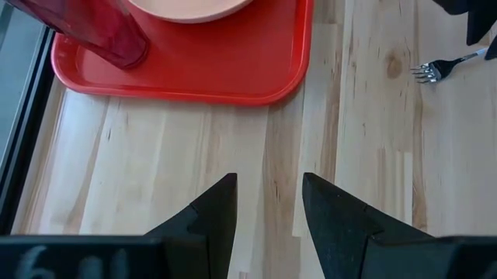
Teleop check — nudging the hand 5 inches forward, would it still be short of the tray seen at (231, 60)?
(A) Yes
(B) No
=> A
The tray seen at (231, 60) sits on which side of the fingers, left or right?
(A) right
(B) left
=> B
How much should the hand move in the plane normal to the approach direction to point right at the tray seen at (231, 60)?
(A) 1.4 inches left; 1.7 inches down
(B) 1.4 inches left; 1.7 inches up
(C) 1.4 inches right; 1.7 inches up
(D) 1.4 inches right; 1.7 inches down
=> B
